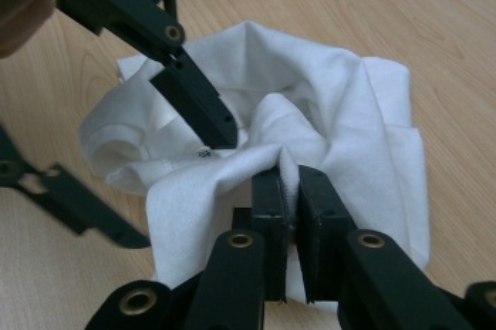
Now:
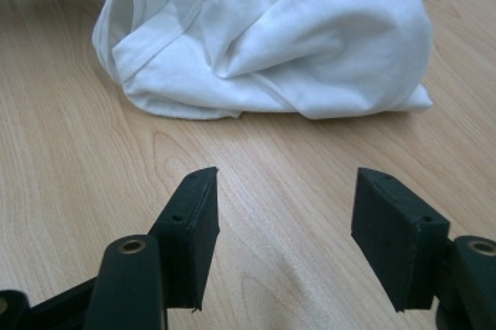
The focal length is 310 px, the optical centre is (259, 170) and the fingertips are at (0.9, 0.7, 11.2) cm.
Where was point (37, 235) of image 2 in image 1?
[23, 283]
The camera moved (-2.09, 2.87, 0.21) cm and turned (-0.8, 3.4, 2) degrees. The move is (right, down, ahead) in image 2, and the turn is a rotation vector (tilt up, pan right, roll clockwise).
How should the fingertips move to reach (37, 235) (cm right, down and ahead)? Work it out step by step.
In image 1: (23, 283)
Lens distortion: small
Without the rotation = (23, 283) rotated by (0.8, -3.4, -2) degrees = (-2, 292)
Disparity in y = 292 - 235 = 57 px
Pixels from centre = 292 - 170 = 122 px
Depth = (focal length · move down - pixels from centre · move ahead) / disparity = (310 · 2.87 - 122 · 0.21) / 57 = (889.7 - 25.62) / 57 = 864.08 / 57 = 15.2 cm
Right of the camera = (x - centre x) · depth / focal length = (37 - 259) · 15.2 / 310 = -10.9 cm
Down from the camera = (y - centre y) · depth / focal length = (235 - 170) · 15.2 / 310 = 3.2 cm
From the fingertips = (right, down, depth) - fingertips = (-10.9, 3.2, 15.2) - (0.9, 0.7, 11.2) = (-11.8, 2.5, 4.0) cm
Between the fingers? no
